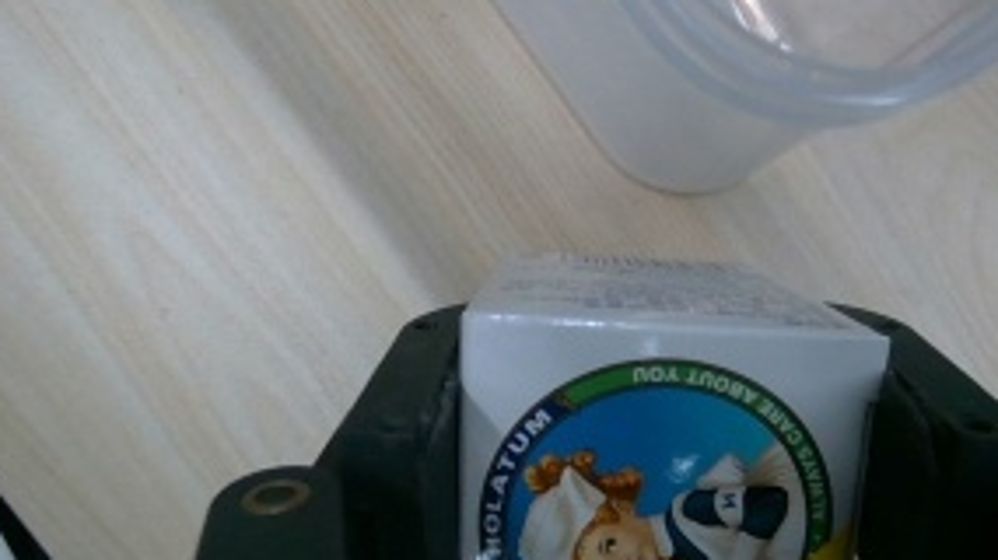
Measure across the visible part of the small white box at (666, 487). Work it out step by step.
Real size ~ 4.2 cm
Edge pixels: (463, 483), (855, 492)
Apparent size = sqrt((855 - 463)**2 + (492 - 483)**2) = 392 px
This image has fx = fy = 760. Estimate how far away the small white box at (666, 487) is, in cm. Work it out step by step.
Distance from the camera = focal length * real size / apparent size = 760 * 4.2 / 392 = 8.1 cm
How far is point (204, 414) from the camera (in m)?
0.195
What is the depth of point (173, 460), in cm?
19.4
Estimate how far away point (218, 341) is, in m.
0.196
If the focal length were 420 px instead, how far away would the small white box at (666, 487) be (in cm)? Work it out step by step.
Distance from the camera = focal length * real size / apparent size = 420 * 4.2 / 392 = 4.5 cm
